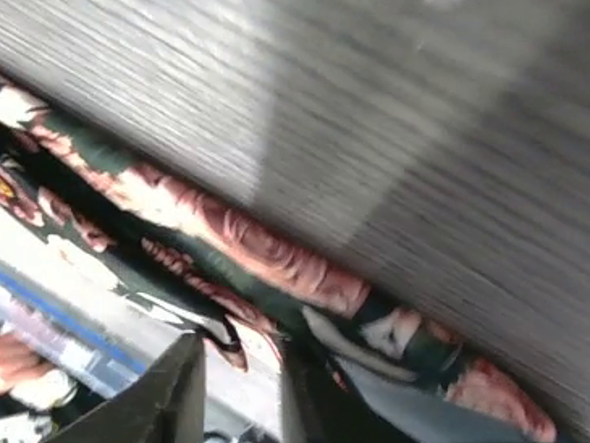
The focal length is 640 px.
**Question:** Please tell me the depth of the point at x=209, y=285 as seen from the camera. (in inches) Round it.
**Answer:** 5 inches

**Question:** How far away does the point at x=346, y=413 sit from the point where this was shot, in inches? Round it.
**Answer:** 4 inches

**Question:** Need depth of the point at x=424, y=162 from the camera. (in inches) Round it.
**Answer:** 3 inches

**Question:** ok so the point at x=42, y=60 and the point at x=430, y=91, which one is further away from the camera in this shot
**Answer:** the point at x=42, y=60

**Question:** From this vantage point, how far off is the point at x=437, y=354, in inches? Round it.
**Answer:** 4 inches

